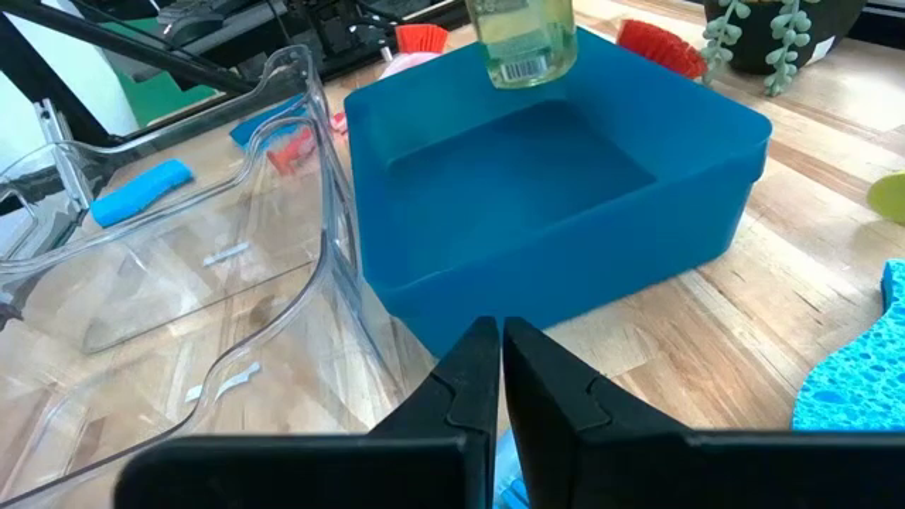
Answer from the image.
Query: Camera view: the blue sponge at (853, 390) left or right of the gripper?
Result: To line up with the blue sponge at (853, 390), the gripper must shift right.
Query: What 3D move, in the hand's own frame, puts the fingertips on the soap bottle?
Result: To touch the soap bottle, the robot must shift its gripper 3.0cm right, 8.8cm up and 22.1cm forward.
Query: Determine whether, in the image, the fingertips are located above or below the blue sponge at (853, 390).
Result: The fingertips appear above the blue sponge at (853, 390) in the image.
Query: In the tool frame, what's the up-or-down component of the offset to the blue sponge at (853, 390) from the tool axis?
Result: Relative to where the jaws point in the wrist view, the blue sponge at (853, 390) is 4.8cm down.
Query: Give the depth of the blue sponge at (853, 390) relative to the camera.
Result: The distance between the camera and the blue sponge at (853, 390) comes out to 16.2cm.
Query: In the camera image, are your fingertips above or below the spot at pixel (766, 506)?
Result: The fingertips appear above the spot at pixel (766, 506) in the camera image.
